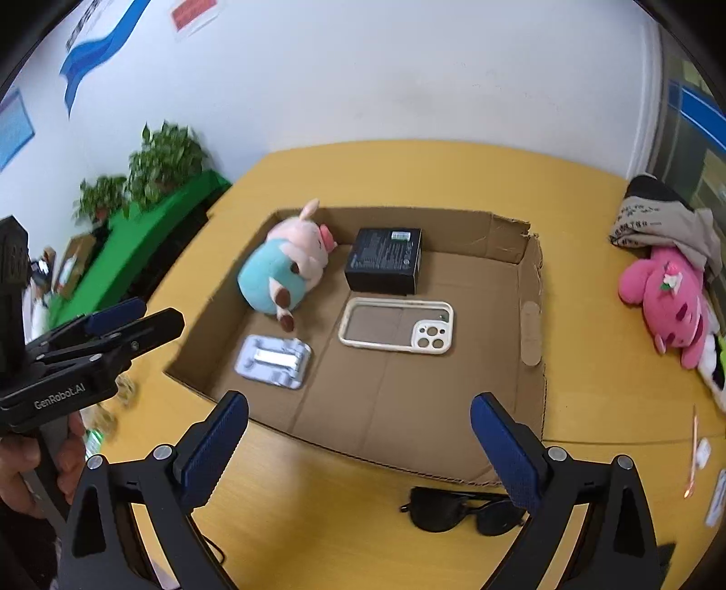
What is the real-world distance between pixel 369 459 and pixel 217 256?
54.0 cm

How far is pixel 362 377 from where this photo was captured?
342mm

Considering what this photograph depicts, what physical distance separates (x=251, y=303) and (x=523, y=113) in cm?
71.9

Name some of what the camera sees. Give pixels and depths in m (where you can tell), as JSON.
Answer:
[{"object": "shallow brown cardboard box", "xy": [528, 272], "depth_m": 0.336}, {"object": "magenta plush toy", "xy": [667, 299]}, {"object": "yellow wooden desk", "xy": [408, 172], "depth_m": 0.605}]

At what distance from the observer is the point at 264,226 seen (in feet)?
1.516

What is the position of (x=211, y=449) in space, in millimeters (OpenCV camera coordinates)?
(-49, 45, 74)

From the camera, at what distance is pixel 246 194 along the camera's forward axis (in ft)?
2.441

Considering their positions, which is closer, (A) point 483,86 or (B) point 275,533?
(B) point 275,533

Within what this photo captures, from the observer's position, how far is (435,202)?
51.8cm

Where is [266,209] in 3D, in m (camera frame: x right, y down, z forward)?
(-0.240, -0.258, 0.646)

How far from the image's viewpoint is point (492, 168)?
563mm

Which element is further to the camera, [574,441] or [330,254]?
[330,254]

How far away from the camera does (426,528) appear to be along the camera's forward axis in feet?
0.720

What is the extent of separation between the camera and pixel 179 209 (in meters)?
0.901

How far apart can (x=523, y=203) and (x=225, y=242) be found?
683mm

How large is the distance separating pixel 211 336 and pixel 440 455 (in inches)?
14.92

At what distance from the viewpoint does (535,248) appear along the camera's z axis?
1.099ft

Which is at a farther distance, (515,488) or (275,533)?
(275,533)
